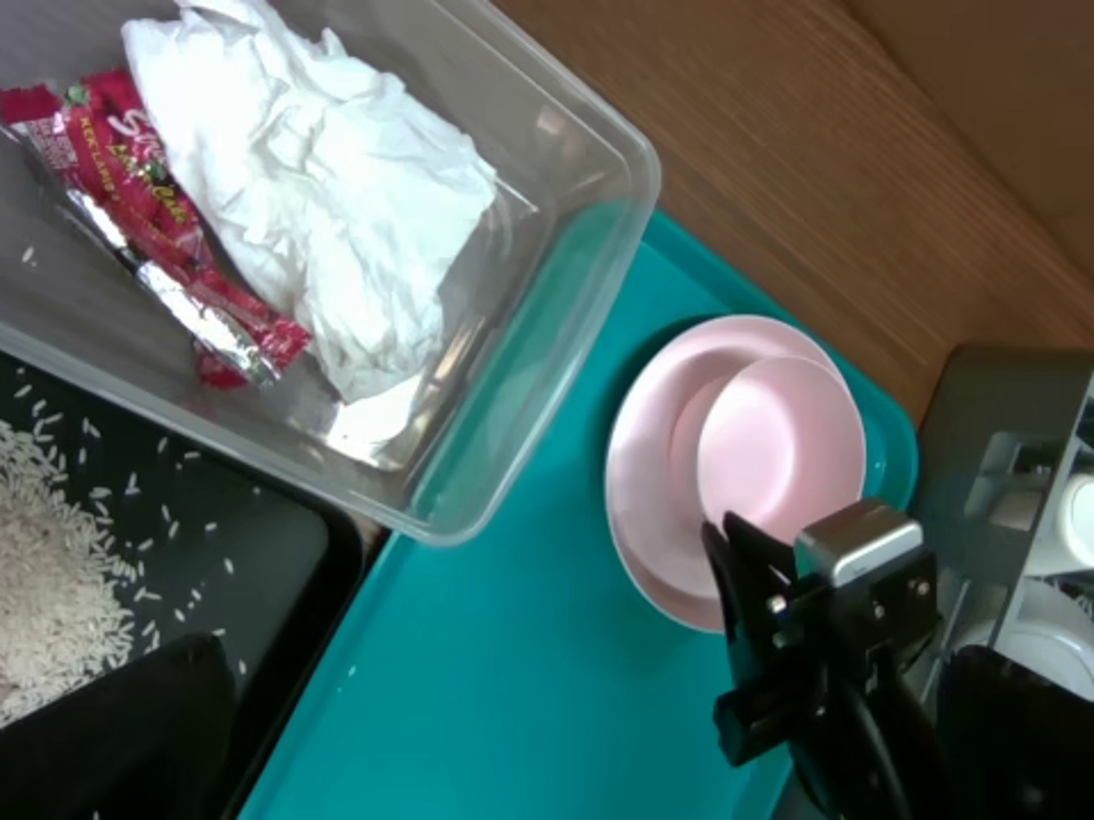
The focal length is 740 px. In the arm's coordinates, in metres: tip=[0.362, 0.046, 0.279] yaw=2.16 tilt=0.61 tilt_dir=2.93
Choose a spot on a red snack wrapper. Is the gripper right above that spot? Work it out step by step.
Red snack wrapper: pixel (80, 121)
Spot straight below the gripper: (333, 474)
Gap right in the picture ~ -0.086 m
Gap up in the picture ~ 0.133 m
Picture right, in the arm's axes = (cos(yaw), sin(yaw)) = (cos(2.16), sin(2.16)) = (-0.556, 0.831)
Picture up, in the arm's axes = (-sin(yaw), cos(yaw)) = (-0.831, -0.556)
Move = gap right * picture right + gap up * picture up = -0.086 * (-0.556, 0.831) + 0.133 * (-0.831, -0.556) = (-0.063, -0.145) m
New position = tip + move = (0.362, 0.046) + (-0.063, -0.145) = (0.299, -0.099) m
Length of the move = sqrt((-0.063)**2 + (-0.145)**2) = 0.158 m
Lined up (within 0.02 m)? 0.158 >= 0.02, so no
